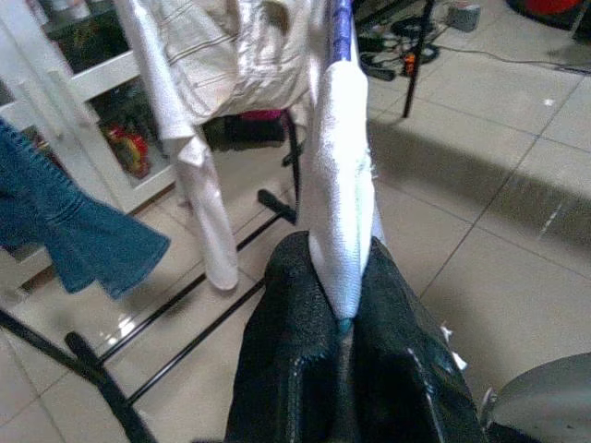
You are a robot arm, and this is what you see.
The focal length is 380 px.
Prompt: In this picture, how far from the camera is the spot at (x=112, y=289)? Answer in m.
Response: 0.459

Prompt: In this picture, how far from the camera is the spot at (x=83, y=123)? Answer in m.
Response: 0.901

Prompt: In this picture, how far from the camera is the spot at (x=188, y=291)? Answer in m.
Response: 1.003

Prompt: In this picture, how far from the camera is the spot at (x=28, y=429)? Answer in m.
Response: 0.806

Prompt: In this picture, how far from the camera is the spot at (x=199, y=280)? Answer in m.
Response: 1.021

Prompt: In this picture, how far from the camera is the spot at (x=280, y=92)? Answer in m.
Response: 0.716

